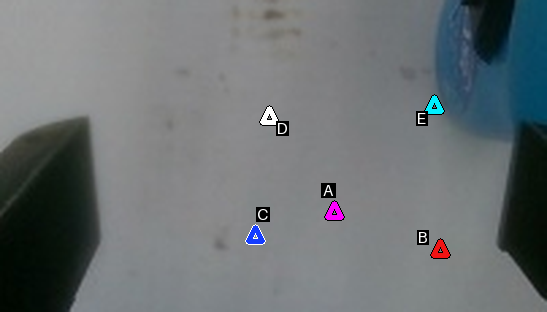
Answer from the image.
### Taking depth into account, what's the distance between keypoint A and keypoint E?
roughly 8.0 centimetres

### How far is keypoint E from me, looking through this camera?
roughly 32.3 centimetres

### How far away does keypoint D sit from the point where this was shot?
roughly 33.5 centimetres

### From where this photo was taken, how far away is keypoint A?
roughly 33.9 centimetres

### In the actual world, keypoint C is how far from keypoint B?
roughly 10.4 centimetres

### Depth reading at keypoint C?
roughly 34.6 centimetres

